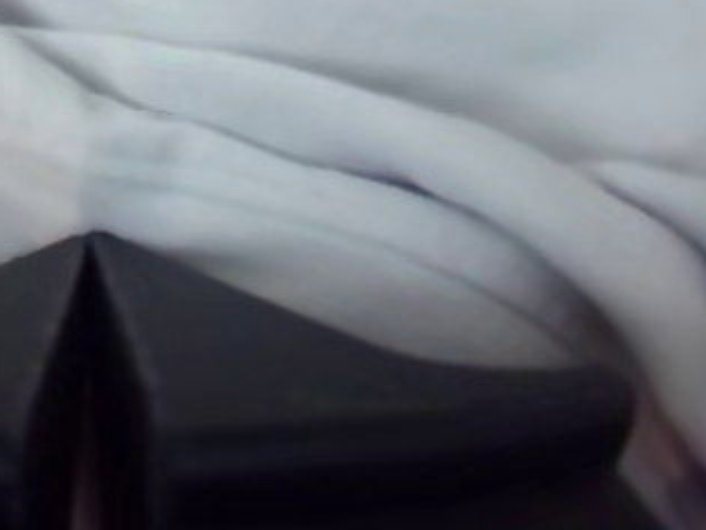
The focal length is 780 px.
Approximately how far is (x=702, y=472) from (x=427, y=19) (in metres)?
0.097

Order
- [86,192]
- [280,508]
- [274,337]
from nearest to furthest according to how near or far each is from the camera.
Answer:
[280,508]
[274,337]
[86,192]

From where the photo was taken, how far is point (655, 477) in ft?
0.411

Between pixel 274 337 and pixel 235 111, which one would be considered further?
pixel 235 111

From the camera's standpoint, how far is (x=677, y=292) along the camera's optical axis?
11.3 centimetres

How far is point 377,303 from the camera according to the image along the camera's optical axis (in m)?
0.114

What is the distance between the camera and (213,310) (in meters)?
0.072

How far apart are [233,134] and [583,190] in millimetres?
52

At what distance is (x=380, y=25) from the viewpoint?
0.111 m

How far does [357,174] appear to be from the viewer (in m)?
0.111

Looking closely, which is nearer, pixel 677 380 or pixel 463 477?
pixel 463 477

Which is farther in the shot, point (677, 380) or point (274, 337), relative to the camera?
point (677, 380)

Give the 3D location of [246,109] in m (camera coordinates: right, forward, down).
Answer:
(-0.015, 0.107, -0.022)

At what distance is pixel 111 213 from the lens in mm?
104

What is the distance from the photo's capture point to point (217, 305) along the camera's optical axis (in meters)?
0.073

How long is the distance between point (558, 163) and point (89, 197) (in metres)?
0.069

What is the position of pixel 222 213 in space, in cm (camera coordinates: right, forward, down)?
(-1.8, 10.7, -0.7)

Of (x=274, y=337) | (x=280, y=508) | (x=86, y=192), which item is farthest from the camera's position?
(x=86, y=192)

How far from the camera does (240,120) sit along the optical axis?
0.351 ft

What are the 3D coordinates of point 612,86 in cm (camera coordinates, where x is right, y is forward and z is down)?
(4.2, 11.5, -2.5)

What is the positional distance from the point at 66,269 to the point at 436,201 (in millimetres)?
54

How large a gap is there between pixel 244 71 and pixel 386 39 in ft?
0.072
